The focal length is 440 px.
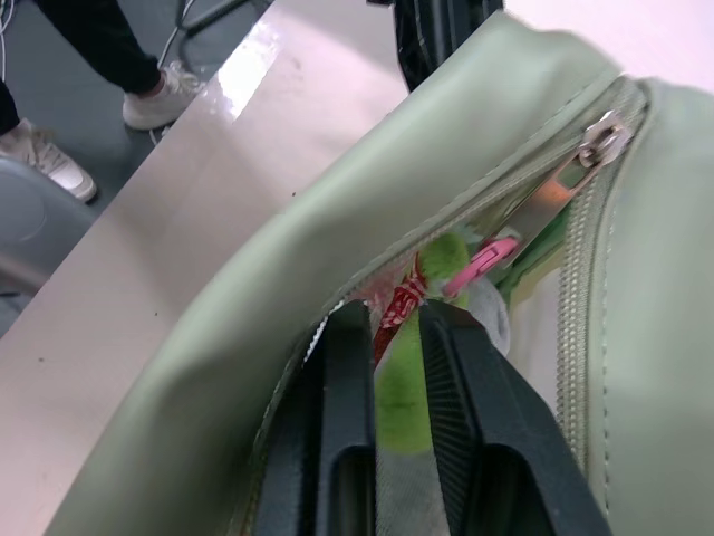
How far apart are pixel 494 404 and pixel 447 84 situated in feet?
0.186

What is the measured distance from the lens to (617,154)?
0.303 feet

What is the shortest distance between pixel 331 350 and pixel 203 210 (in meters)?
0.178

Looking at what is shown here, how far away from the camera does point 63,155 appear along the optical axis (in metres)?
1.010

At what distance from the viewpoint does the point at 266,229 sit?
71 millimetres

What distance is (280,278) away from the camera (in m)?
0.068

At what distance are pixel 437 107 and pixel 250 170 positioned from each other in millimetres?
182

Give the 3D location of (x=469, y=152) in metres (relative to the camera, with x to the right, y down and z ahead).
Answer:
(0.020, -0.020, 0.076)

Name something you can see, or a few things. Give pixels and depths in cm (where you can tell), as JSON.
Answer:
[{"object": "metal zip slider", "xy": [602, 135], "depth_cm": 8.9}, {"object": "lime-green plush keychain", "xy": [404, 391]}]

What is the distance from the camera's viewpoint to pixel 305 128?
26.4cm

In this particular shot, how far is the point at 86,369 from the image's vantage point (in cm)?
18.4

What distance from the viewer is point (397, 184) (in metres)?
0.073

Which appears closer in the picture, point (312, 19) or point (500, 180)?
point (500, 180)

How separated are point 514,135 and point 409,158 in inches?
0.90

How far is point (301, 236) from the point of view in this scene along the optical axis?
6.8 centimetres

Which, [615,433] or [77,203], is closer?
[615,433]

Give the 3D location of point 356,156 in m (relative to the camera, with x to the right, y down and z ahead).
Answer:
(0.001, -0.019, 0.074)

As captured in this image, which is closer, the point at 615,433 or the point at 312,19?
the point at 615,433
